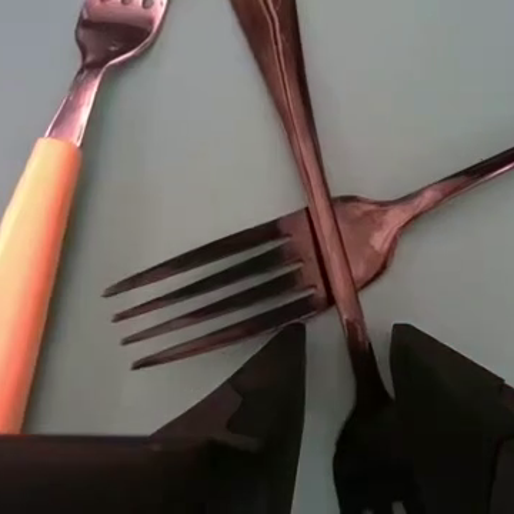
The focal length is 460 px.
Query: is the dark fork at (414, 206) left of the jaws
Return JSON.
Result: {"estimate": false}
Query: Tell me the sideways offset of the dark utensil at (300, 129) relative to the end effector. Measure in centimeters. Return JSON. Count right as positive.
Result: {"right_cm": -1.1}
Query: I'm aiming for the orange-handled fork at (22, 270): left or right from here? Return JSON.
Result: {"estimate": "left"}
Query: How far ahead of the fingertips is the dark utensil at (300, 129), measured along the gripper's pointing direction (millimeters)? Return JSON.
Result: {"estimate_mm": 31}
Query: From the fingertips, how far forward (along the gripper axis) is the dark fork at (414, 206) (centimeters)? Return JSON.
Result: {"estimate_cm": 1.8}
